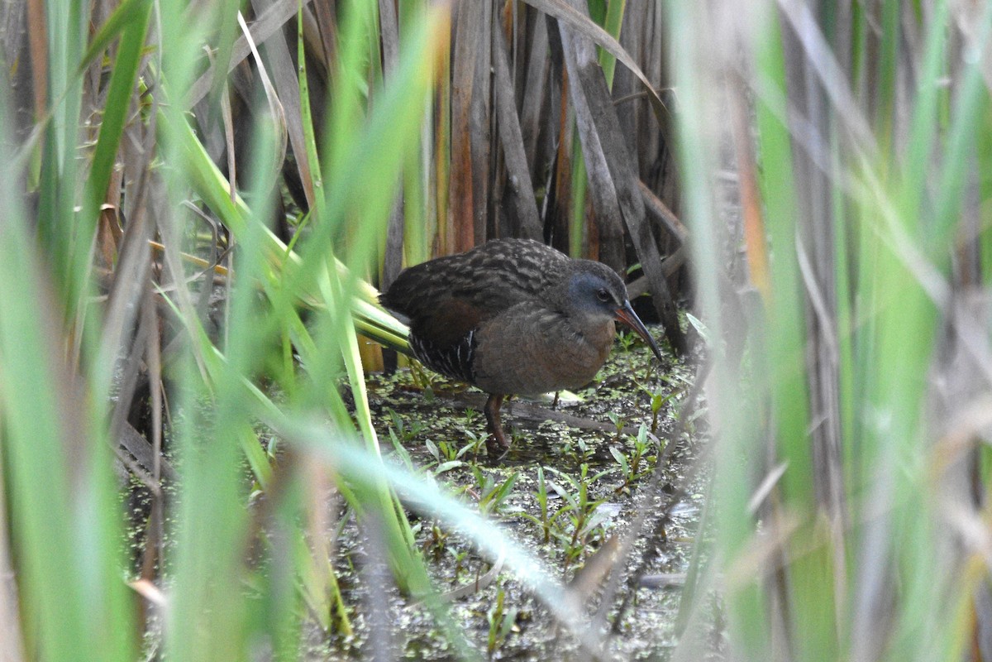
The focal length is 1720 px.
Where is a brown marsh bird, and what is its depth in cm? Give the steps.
Location: (512, 321)
Endpoints: (382, 303), (646, 328)
Apparent size = √((646 - 382)² + (328 - 303)²) = 265 px
Physical size ≈ 17.0 cm
Depth = focal length · physical size / apparent size = 1720 · 17.0 / 265 = 110.3 cm
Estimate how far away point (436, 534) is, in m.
0.91
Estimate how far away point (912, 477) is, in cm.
60.4
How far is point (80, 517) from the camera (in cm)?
57.9
